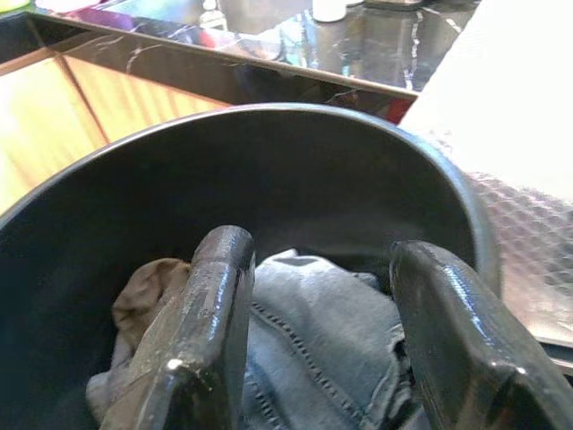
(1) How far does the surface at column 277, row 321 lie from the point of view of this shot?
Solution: 12.9 inches
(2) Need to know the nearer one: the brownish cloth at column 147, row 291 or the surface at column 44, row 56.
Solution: The brownish cloth at column 147, row 291
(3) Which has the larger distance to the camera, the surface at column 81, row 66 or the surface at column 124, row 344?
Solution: The surface at column 81, row 66
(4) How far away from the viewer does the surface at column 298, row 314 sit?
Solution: 13.1 inches
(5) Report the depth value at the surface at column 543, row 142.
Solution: 8.8 inches
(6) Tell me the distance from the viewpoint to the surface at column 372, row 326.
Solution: 11.8 inches
